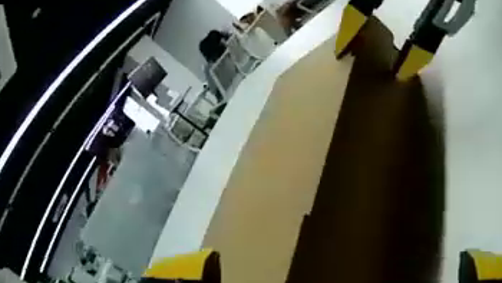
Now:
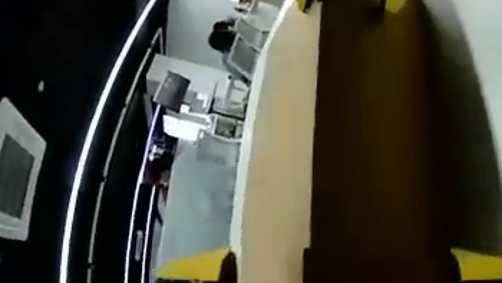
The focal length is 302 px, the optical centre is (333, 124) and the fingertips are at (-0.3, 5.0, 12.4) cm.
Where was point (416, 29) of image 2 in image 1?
[410, 96]
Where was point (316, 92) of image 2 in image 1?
[335, 123]
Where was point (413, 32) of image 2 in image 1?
[407, 98]
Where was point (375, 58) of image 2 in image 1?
[378, 107]
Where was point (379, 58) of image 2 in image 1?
[381, 108]
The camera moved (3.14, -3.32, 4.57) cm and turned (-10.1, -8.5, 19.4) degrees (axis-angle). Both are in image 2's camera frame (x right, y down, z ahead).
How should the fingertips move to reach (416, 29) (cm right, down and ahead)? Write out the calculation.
In image 1: (410, 96)
Lens distortion: too large to triangulate
Depth by eye ~ 21.7 cm
Right of the camera ~ 6.3 cm
Down from the camera ~ -7.3 cm
From the fingertips = (right, down, depth) - fingertips = (6.3, -7.3, 21.7) - (-0.3, 5.0, 12.4) = (6.6, -12.3, 9.3) cm
Is that point where the fingertips would close? no
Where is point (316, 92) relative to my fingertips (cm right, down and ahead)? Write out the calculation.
In image 1: (335, 123)
Lens distortion: small
Without the rotation = (335, 123) rotated by (10.1, 8.5, -19.4) degrees = (370, 61)
Parallax in x = 370 - 316 = 54 px
Pixels from centre = 370 - 333 = 37 px
Depth = (focal length * move right - pixels from centre * move ahead) / parallax = (302 * 3.14 - 37 * 4.57) / 54 = (948.28 - 169.09) / 54 = 779.19 / 54 = 14.4 cm
Right of the camera = (x - centre x) * depth / focal length = (316 - 333) * 14.4 / 302 = -0.8 cm
Down from the camera = (y - centre y) * depth / focal length = (92 - 124) * 14.4 / 302 = -1.5 cm
From the fingertips = (right, down, depth) - fingertips = (-0.8, -1.5, 14.4) - (-0.3, 5.0, 12.4) = (-0.5, -6.5, 2.0) cm
Is that point where the fingertips would close? no
